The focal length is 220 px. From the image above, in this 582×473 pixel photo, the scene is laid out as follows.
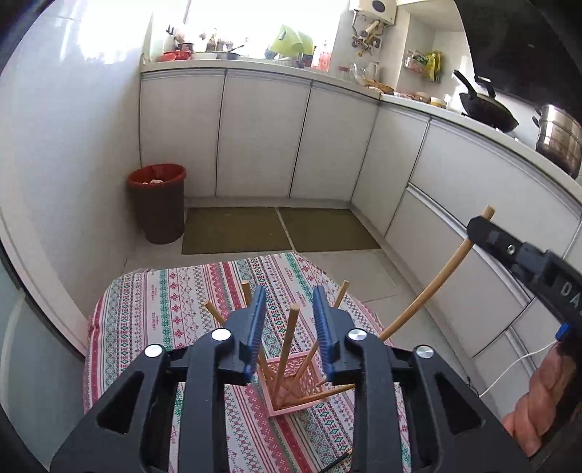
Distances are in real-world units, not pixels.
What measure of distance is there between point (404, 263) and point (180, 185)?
105.5 centimetres

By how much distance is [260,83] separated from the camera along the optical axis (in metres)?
0.823

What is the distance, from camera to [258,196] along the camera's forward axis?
119.7cm

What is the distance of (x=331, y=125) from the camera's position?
1034 millimetres

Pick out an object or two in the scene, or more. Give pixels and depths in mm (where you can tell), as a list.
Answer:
- steel pot [558, 134]
- patterned tablecloth [145, 309]: 362 mm
- pink slotted holder [291, 385]: 255 mm
- red waste bin [158, 203]: 766 mm
- wok [487, 108]

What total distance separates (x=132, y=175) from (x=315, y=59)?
1400 millimetres

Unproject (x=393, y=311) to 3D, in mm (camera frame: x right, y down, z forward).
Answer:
(416, 300, 810)

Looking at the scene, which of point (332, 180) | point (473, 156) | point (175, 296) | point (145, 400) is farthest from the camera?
point (332, 180)

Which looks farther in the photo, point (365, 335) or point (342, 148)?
point (342, 148)

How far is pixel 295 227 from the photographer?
1.173m

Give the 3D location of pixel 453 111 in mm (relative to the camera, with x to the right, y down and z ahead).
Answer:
(1037, -804, 974)

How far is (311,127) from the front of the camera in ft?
3.333

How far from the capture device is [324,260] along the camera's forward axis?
100.7 centimetres

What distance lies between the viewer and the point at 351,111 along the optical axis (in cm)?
100.2

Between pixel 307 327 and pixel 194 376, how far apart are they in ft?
1.288

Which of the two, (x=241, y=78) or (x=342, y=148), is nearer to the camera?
(x=241, y=78)

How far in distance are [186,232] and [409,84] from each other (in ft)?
5.566

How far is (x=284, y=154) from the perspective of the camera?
1.080m
